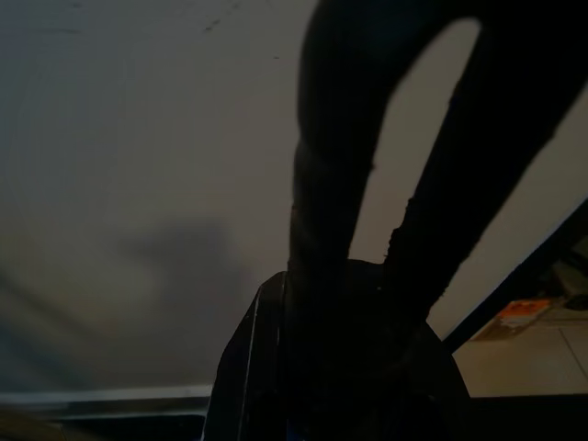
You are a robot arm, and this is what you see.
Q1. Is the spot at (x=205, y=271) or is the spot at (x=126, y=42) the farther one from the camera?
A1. the spot at (x=205, y=271)

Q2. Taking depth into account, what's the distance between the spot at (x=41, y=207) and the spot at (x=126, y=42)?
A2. about 16.5 cm

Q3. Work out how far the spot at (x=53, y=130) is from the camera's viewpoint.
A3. about 24.1 cm

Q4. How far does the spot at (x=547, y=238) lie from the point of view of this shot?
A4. about 35.4 cm

